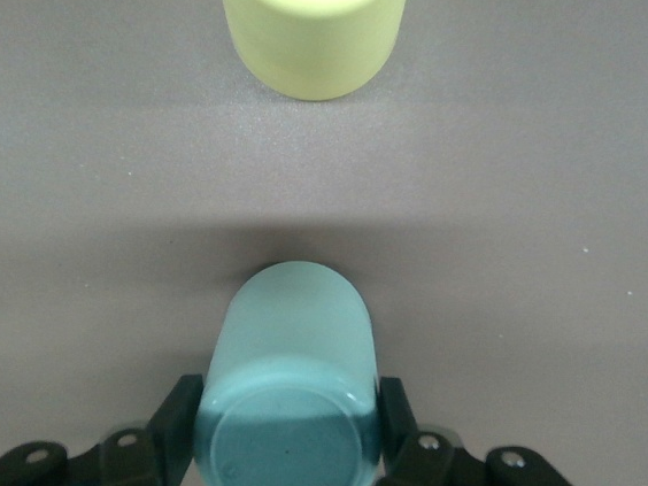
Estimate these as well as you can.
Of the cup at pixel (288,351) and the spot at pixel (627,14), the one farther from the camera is the spot at pixel (627,14).
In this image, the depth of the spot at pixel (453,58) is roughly 19.3 cm.
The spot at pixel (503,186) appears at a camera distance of 20.2 cm.
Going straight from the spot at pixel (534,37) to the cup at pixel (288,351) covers 17.0 cm.
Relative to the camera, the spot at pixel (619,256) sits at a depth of 20.9 cm.
